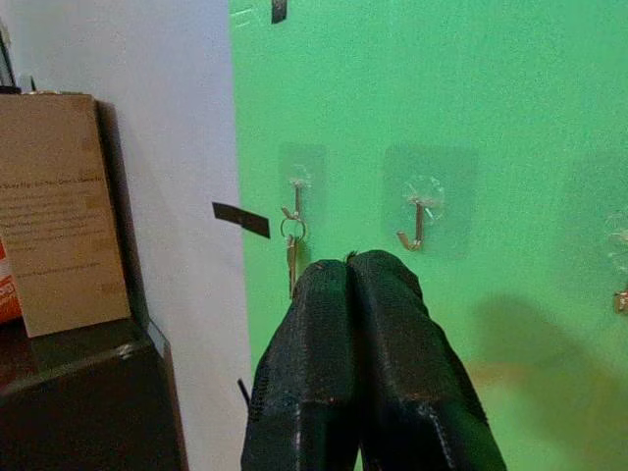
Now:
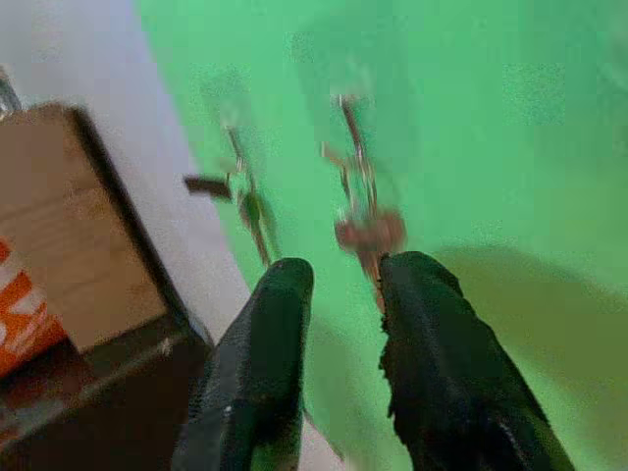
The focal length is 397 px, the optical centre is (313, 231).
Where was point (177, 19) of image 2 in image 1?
[278, 90]
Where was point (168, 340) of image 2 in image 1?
[128, 345]
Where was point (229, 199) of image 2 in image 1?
[266, 235]
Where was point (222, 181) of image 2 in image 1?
[266, 217]
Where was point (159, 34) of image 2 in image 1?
[251, 92]
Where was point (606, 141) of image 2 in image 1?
[591, 283]
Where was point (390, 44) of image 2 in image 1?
[467, 181]
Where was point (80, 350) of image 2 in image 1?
[30, 335]
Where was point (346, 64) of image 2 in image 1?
[429, 180]
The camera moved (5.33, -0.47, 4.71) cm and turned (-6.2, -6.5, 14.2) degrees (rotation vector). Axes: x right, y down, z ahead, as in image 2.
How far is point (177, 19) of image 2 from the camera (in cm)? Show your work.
Same point in image 1: (278, 90)
Lens distortion: small
With the camera's turn undone = (278, 90) rotated by (6.2, 6.5, -14.2) degrees = (282, 49)
Shift in x = 282 - 177 = 105 px
Pixels from centre = 282 - 313 = -31 px
Depth = (focal length · move right - pixels from centre · move ahead) / shift = (397 · 5.33 - (-31) · 4.71) / 105 = (2116.01 - (-146.01)) / 105 = 2262.02 / 105 = 21.5 cm
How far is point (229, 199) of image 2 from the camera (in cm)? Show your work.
Same point in image 1: (266, 235)
Lens distortion: small
With the camera's turn undone = (266, 235) rotated by (6.2, 6.5, -14.2) degrees = (308, 198)
Shift in x = 308 - 229 = 79 px
Pixels from centre = 308 - 313 = -5 px
Depth = (focal length · move right - pixels from centre · move ahead) / shift = (397 · 5.33 - (-5) · 4.71) / 79 = (2116.01 - (-23.55)) / 79 = 2139.56 / 79 = 27.1 cm
